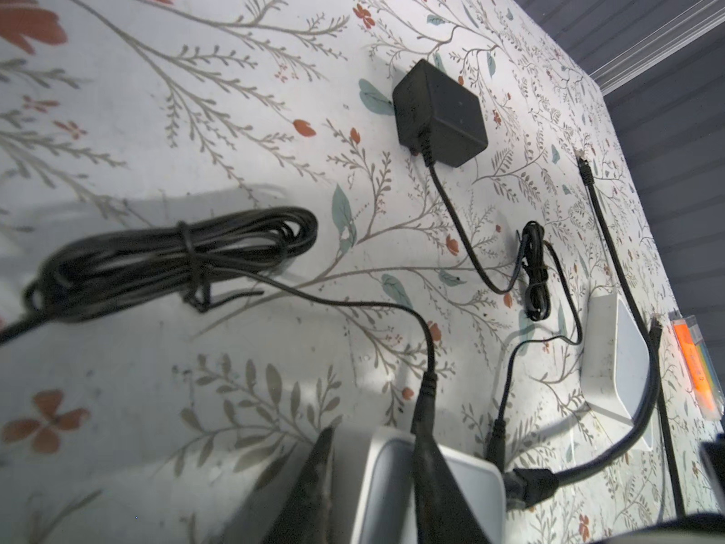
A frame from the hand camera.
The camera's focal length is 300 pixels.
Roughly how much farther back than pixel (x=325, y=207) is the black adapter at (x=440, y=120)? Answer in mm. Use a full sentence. The range offset of the black adapter at (x=440, y=120) beyond pixel (x=325, y=207) is 25 mm.
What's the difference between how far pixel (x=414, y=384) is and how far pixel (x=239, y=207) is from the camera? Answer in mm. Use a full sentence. From the viewpoint, pixel (x=414, y=384) is farther than pixel (x=239, y=207) by approximately 26 mm.
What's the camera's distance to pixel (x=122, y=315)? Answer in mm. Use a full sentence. The distance between the lens and pixel (x=122, y=315) is 82 mm.
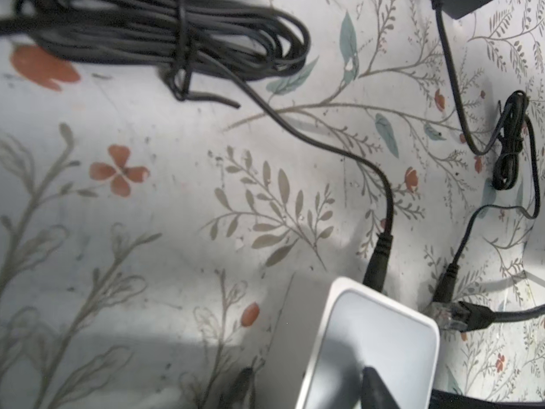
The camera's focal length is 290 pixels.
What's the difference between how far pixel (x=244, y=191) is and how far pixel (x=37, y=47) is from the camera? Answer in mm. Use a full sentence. From the viewpoint, pixel (x=244, y=191) is farther than pixel (x=37, y=47) by approximately 23 mm.
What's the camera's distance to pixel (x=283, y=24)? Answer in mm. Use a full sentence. The distance between the lens and pixel (x=283, y=24) is 105 mm.
